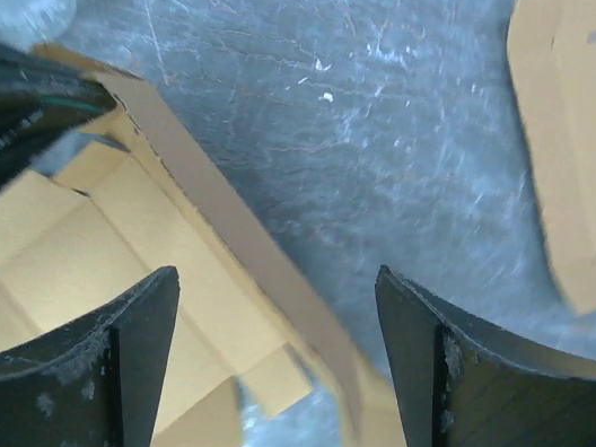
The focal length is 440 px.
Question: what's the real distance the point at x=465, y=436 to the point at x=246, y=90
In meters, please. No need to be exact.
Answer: approximately 0.30 meters

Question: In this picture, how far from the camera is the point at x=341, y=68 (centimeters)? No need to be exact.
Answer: approximately 34 centimeters

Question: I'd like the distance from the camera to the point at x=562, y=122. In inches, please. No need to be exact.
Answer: approximately 14 inches

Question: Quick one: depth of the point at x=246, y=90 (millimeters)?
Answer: approximately 334 millimeters

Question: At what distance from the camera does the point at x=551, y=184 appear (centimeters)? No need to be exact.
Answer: approximately 35 centimeters

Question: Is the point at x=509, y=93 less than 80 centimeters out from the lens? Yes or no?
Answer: yes

